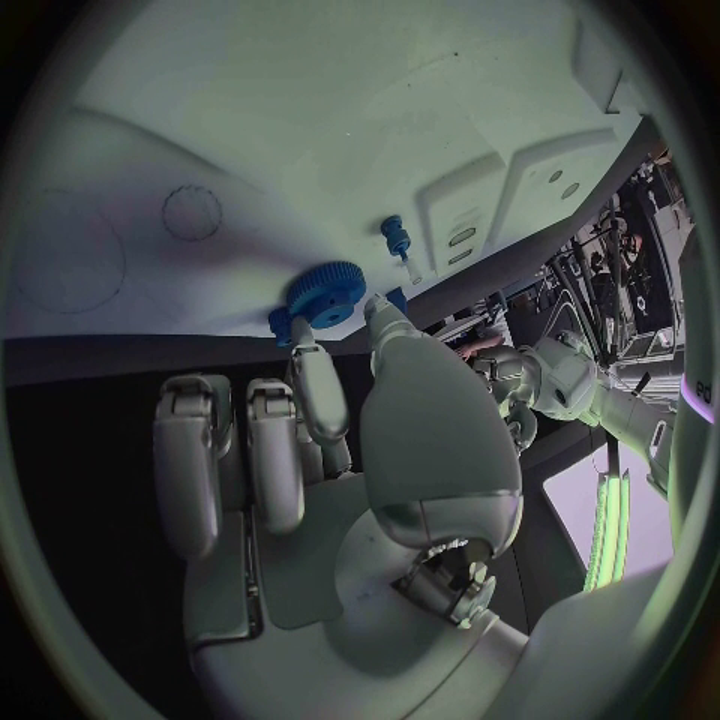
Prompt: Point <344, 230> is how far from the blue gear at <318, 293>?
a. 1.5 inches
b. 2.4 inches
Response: a.

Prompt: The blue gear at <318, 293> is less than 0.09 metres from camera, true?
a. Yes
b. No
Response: b.

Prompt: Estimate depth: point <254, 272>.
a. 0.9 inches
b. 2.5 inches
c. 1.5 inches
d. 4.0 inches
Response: d.

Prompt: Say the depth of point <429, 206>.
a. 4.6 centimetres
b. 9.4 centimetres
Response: b.

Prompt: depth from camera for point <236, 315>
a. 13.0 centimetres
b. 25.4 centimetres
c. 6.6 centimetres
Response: a.

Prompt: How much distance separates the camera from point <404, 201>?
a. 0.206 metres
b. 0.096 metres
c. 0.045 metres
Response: b.

